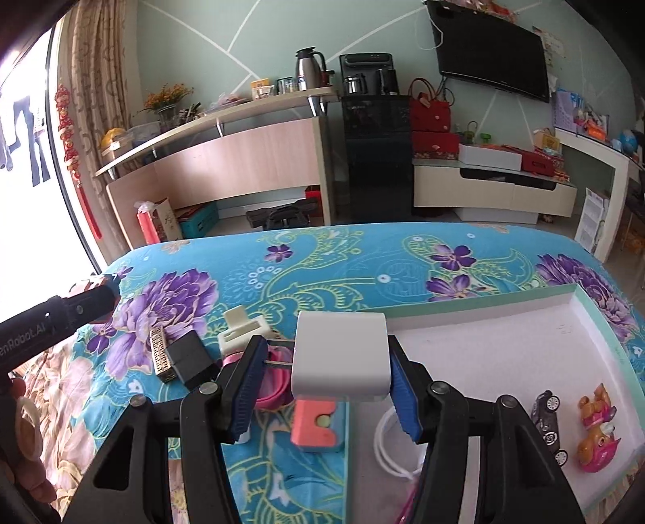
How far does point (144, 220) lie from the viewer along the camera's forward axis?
1.14m

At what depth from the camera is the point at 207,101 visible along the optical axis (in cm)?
120.2

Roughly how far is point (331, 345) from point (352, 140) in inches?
45.79

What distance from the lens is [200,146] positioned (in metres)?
1.24

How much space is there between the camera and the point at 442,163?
1118 millimetres

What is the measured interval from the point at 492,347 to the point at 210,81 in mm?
1892

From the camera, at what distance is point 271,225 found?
1097 millimetres

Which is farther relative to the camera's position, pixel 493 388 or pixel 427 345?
pixel 427 345

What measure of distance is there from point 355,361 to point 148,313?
0.32 meters

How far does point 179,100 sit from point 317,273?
1785 millimetres

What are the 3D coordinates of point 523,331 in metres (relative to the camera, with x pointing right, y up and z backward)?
(0.207, -0.056, -0.186)

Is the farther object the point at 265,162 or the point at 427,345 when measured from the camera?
the point at 265,162

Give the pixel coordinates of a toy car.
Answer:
[548, 419]

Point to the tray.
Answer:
(597,323)

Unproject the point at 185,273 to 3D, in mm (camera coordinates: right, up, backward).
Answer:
(-223, 7, -362)

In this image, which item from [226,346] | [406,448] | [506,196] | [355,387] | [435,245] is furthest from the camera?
[506,196]

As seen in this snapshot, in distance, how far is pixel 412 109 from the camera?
1.08 meters

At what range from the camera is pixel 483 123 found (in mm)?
1131

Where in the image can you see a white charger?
(343, 359)

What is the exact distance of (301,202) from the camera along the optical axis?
134.4cm
